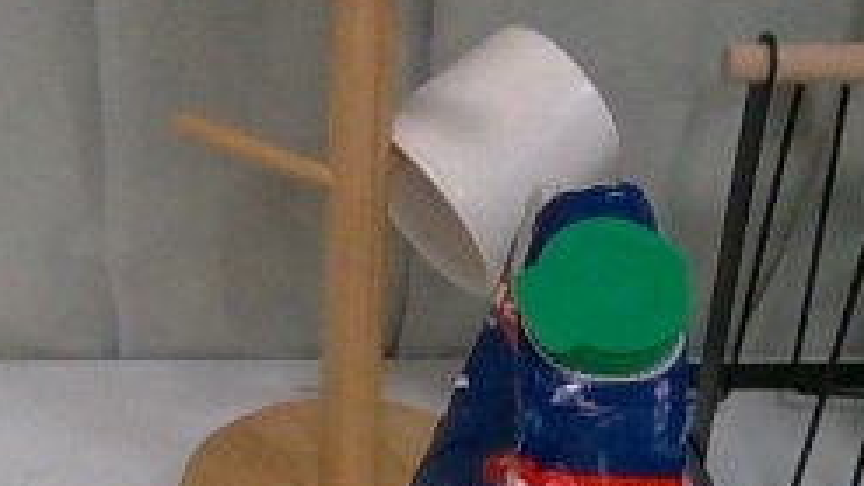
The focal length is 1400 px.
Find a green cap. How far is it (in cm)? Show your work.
Position in the image: (603, 298)
Edge pixels: (549, 241), (667, 359)
Size in pixels = √((667 − 549)² + (359 − 241)²) = 167 px
True size ≈ 3.2 cm
Depth = focal length × true size ÷ size in pixels = 1400 × 3.2 ÷ 167 = 26.8 cm
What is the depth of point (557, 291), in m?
0.262
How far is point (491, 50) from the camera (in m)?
0.470
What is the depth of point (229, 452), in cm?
53.7
